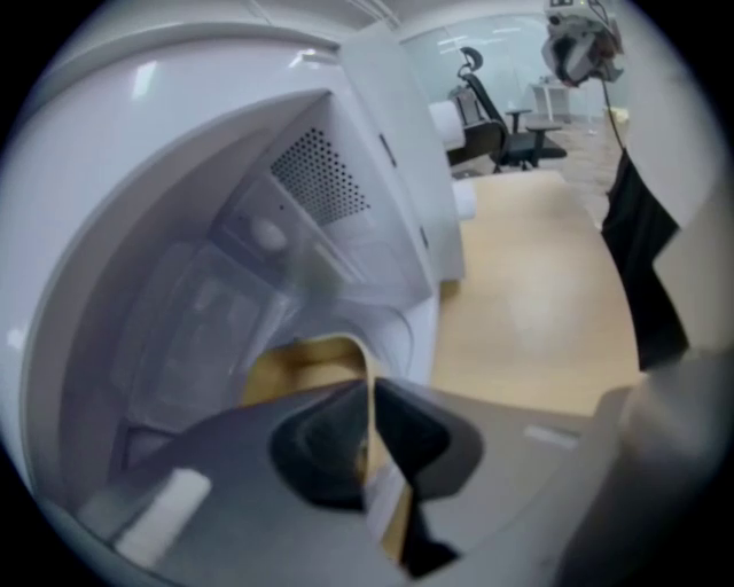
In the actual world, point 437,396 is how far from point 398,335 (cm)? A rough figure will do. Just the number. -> 9
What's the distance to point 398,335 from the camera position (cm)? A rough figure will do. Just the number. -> 17
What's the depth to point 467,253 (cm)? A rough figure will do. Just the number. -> 23
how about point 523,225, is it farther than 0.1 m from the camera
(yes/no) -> Yes.
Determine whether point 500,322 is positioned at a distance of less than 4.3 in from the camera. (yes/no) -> No.
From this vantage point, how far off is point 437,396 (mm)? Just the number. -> 76
